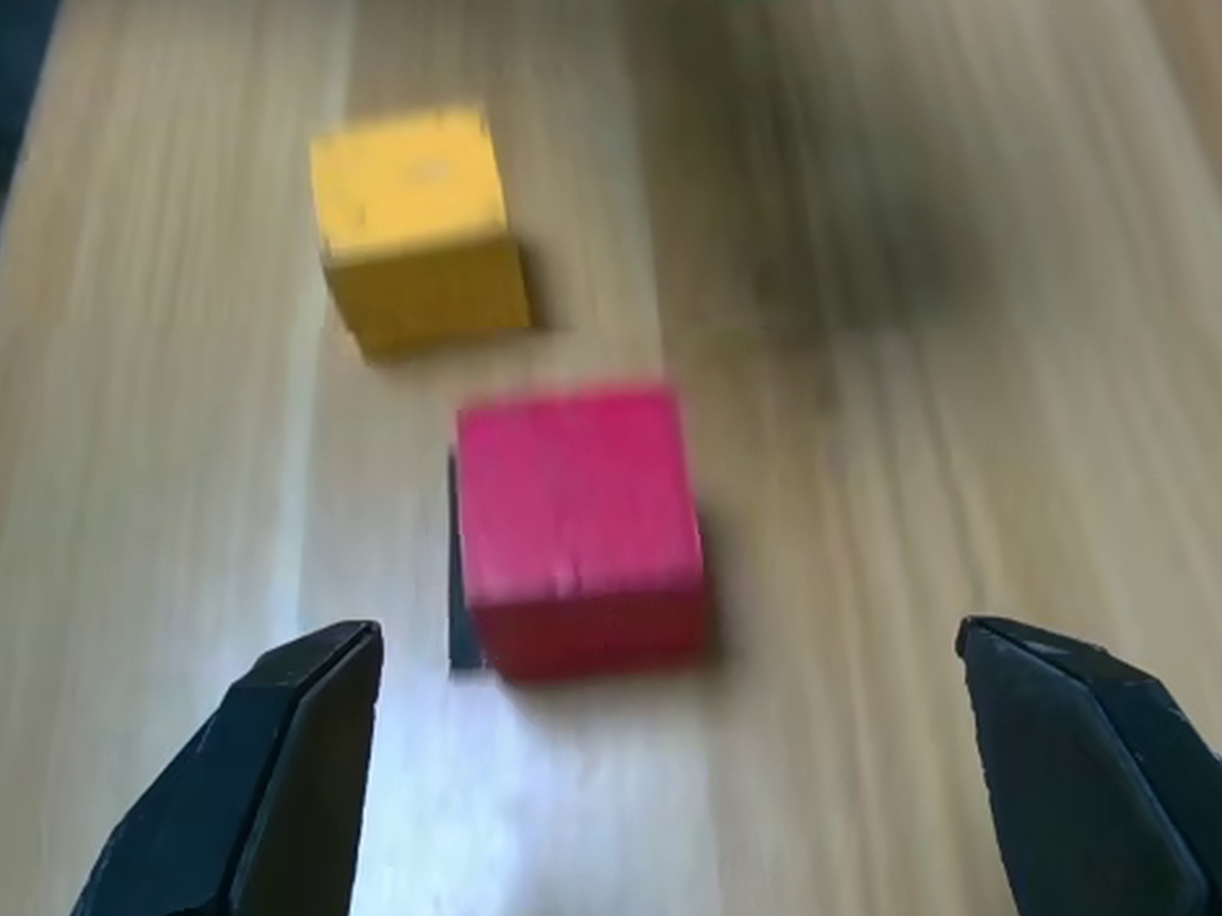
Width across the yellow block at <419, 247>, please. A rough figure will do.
About 0.04 metres

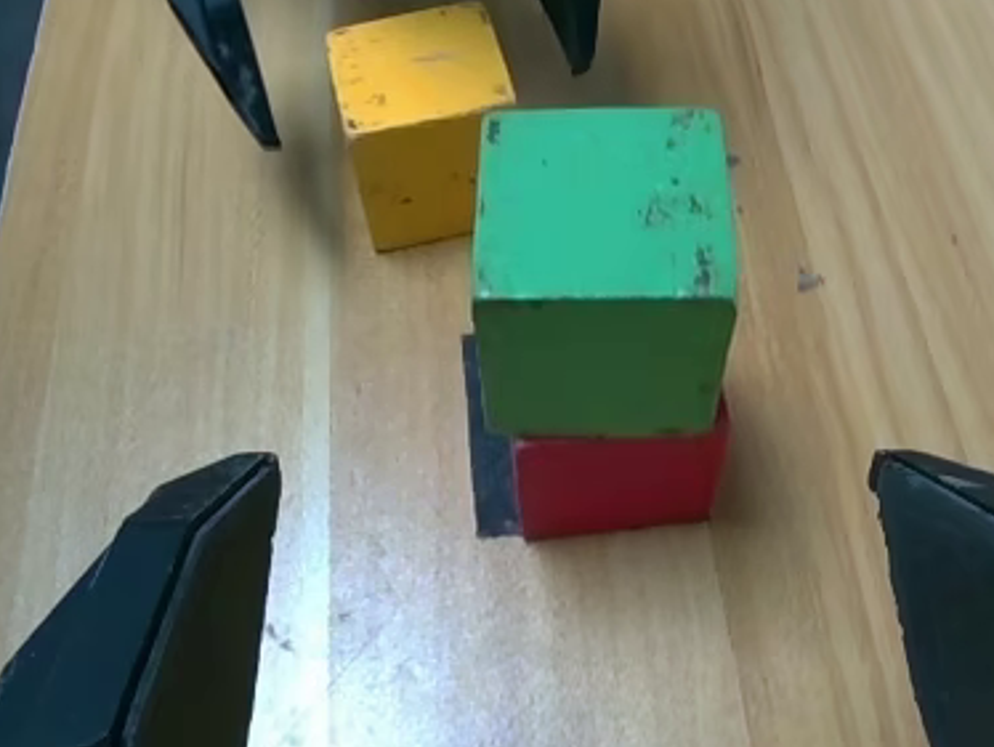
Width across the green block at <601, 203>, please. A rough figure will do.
About 0.04 metres

